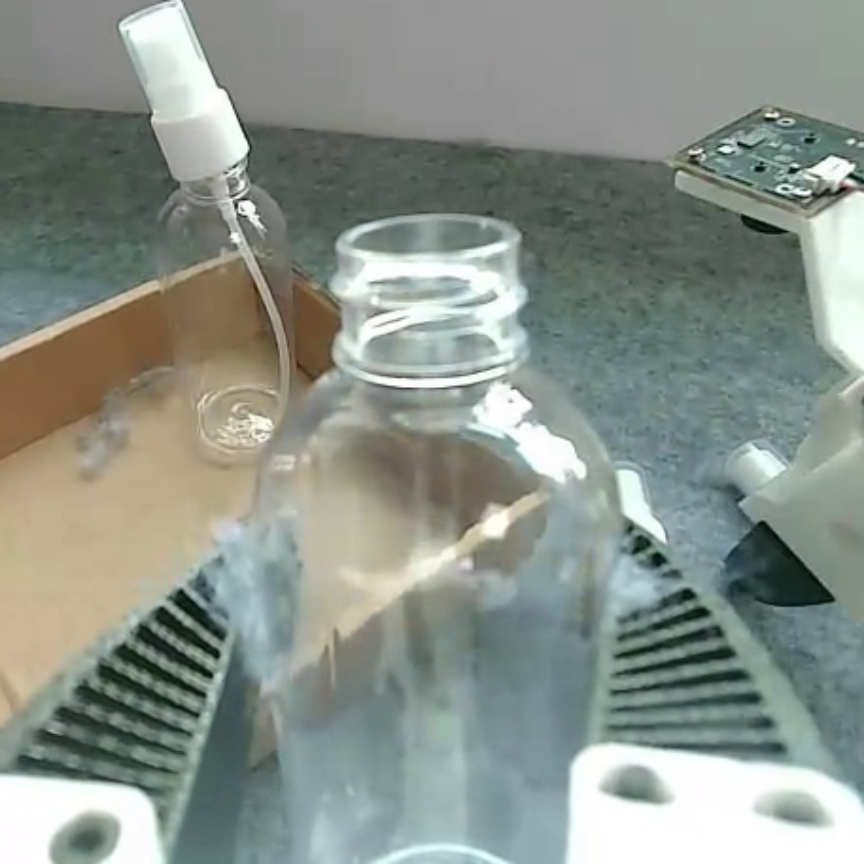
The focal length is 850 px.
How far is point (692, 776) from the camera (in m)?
0.077
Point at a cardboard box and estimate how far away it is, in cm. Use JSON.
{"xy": [25, 552], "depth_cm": 27.5}
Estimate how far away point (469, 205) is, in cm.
41.7
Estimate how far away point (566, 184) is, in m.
0.429
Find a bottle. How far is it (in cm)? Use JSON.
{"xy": [224, 263], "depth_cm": 25.1}
